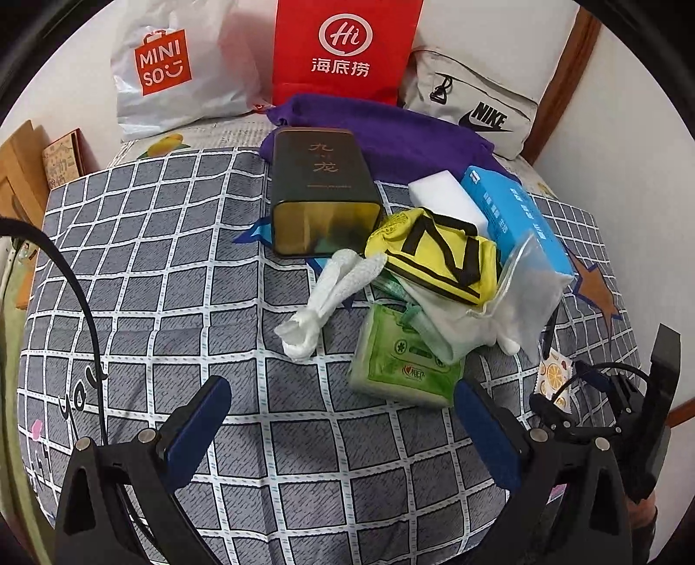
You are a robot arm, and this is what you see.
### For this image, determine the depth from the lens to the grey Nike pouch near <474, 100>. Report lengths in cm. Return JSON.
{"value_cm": 35.4}

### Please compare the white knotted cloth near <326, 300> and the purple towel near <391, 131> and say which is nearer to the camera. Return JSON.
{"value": "white knotted cloth"}

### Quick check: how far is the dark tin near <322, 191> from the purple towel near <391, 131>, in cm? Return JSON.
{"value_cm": 30.8}

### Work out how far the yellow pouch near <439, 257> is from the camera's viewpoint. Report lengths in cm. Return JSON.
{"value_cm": 18.8}

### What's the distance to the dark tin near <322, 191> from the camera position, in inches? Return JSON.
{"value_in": 6.7}

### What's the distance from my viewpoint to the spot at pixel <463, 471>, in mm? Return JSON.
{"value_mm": 148}

